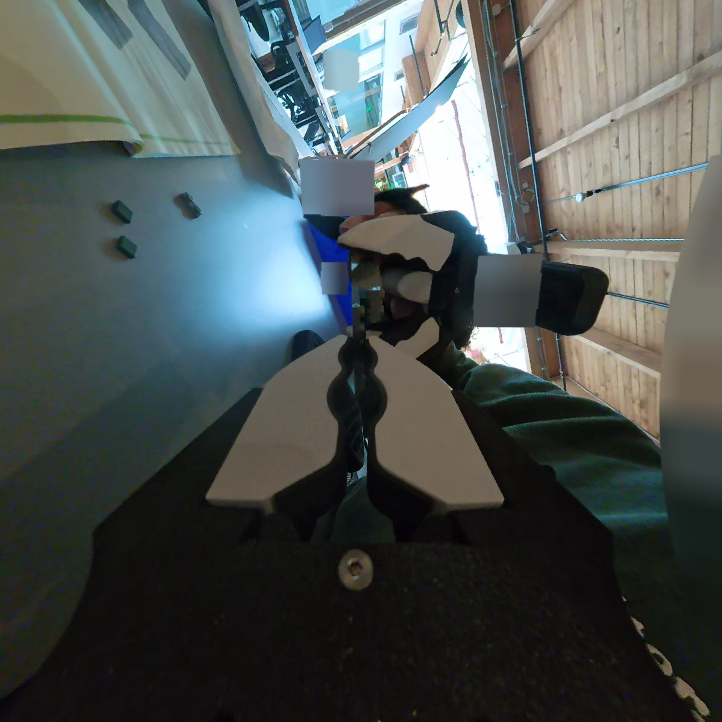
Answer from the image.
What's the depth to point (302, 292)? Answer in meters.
0.422

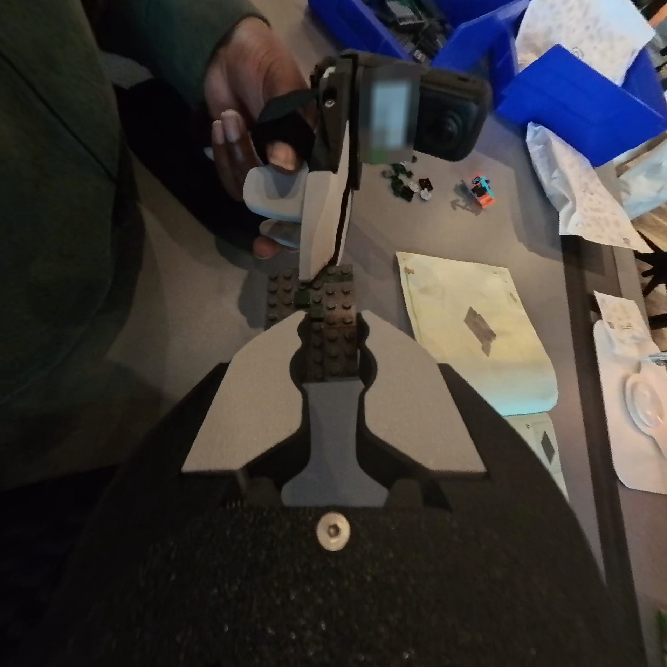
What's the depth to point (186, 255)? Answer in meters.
0.240

